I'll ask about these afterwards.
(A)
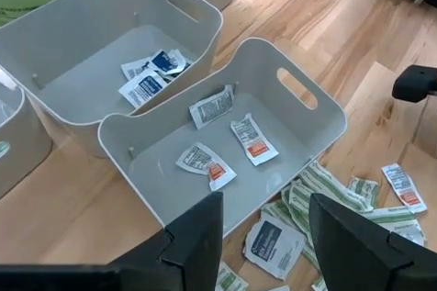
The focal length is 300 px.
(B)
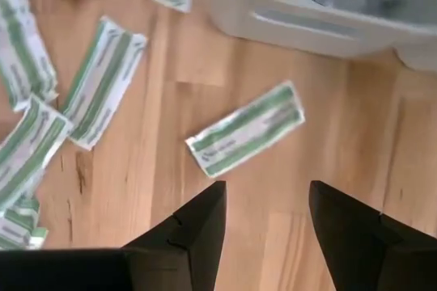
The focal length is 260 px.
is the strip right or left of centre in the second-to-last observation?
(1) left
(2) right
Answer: (2) right
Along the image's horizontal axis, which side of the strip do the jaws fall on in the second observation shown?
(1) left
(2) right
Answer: (2) right
